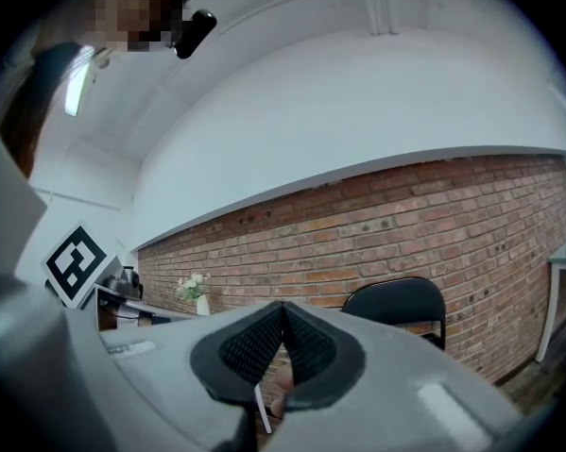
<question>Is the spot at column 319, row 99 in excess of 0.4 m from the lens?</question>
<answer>Yes</answer>
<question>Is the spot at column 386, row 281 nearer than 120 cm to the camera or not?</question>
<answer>Yes</answer>
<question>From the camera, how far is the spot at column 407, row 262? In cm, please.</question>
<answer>The camera is 46.3 cm from the spot at column 407, row 262.</answer>
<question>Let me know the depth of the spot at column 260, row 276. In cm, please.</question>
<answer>It's 72.3 cm away.</answer>
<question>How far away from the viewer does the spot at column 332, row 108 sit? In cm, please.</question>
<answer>I'd estimate 56.4 cm.</answer>
